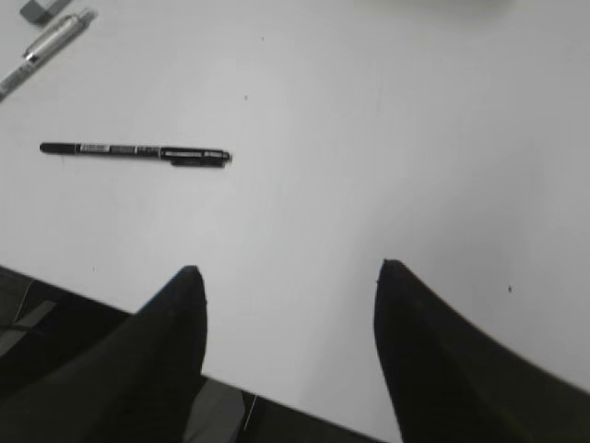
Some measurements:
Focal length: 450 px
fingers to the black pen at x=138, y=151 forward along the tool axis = 8.5 inches
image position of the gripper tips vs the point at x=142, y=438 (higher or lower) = higher
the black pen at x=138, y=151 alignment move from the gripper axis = 4.2 inches to the left / 1.1 inches down
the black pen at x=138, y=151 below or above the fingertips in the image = above
